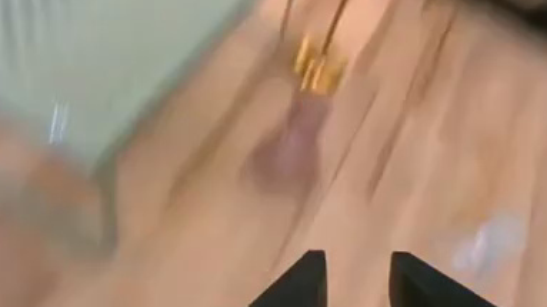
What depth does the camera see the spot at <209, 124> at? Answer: 0.433 meters.
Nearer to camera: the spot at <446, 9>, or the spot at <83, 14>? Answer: The spot at <83, 14>.
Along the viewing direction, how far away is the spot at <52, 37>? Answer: 0.267 meters.
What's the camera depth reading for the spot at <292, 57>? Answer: 0.486 meters.
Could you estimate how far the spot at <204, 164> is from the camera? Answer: 0.412 meters.
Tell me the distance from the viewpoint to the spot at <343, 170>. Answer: 0.432 meters.
